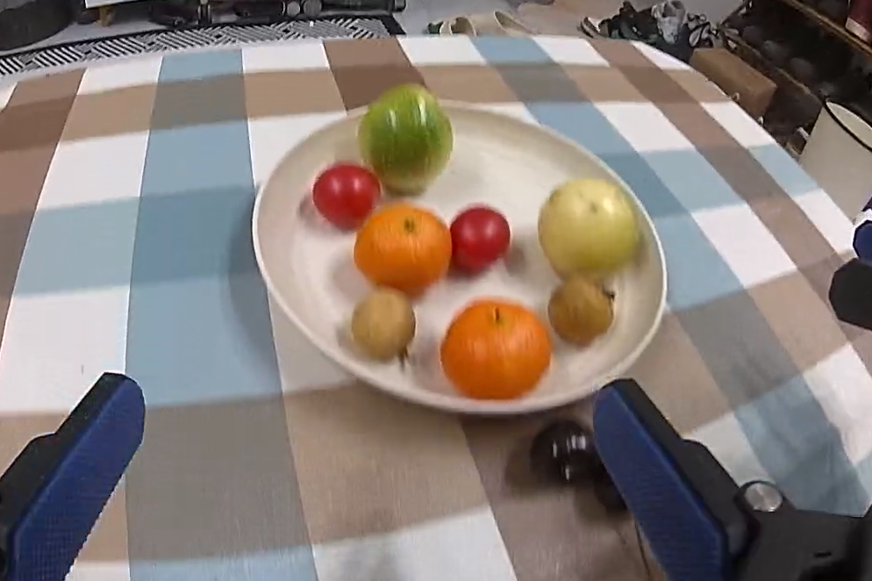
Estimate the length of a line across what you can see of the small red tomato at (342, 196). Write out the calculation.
Real size ≈ 3.1 cm
Edges: (325, 219), (365, 168)
Apparent size = sqrt((365 - 325)^2 + (219 - 168)^2) = 65 px
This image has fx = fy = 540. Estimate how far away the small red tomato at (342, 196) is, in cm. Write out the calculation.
Depth = focal length * real size / apparent size = 540 * 3.1 / 65 = 25.8 cm
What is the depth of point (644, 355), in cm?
22.6
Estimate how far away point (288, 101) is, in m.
0.360
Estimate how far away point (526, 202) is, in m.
0.292
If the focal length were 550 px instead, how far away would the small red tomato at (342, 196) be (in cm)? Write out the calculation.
Depth = focal length * real size / apparent size = 550 * 3.1 / 65 = 26.2 cm
